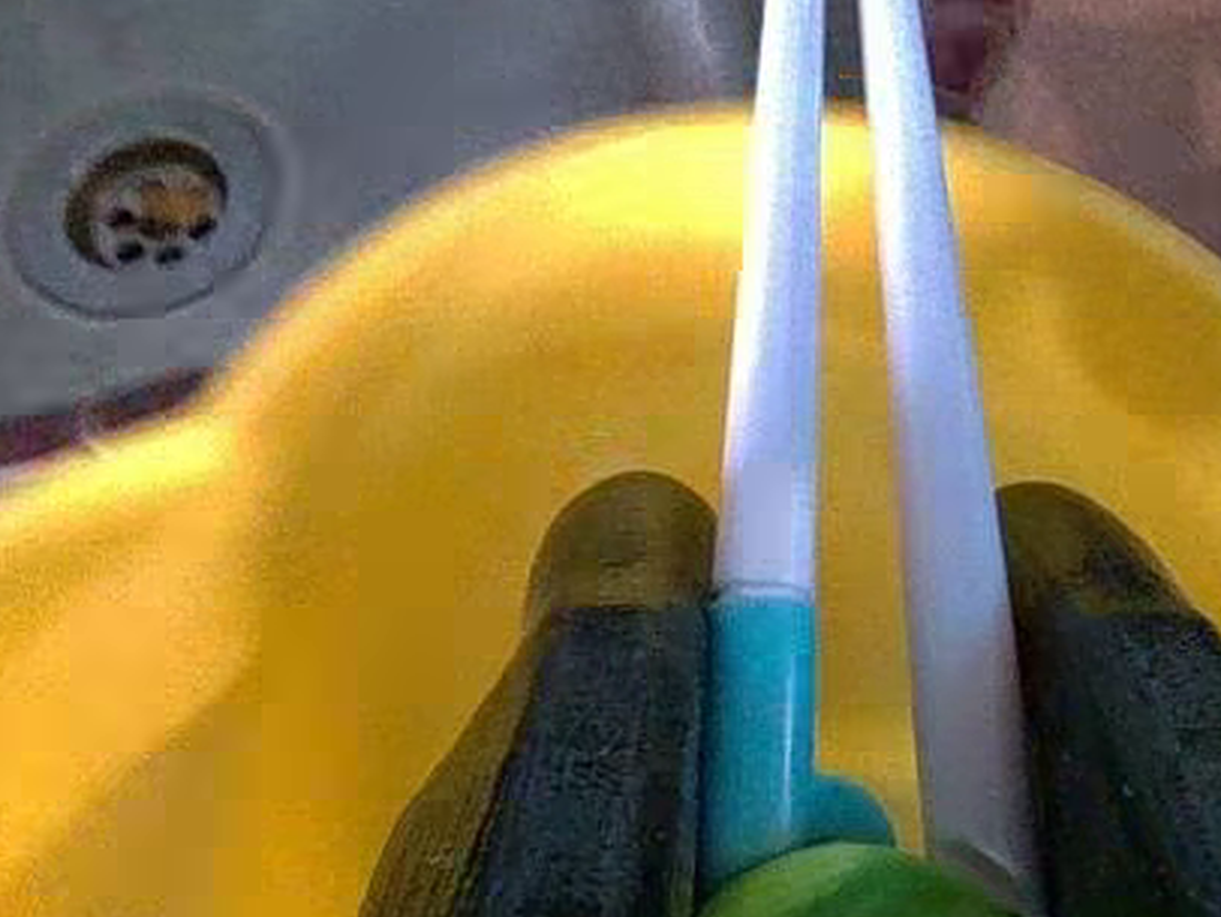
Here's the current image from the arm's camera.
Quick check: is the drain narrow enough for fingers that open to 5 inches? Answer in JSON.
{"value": true}

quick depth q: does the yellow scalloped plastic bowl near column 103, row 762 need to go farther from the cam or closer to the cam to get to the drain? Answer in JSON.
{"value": "farther"}

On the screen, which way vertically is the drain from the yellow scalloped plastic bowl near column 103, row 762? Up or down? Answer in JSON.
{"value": "up"}

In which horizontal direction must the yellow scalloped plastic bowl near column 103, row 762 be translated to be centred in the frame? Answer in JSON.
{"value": "right"}

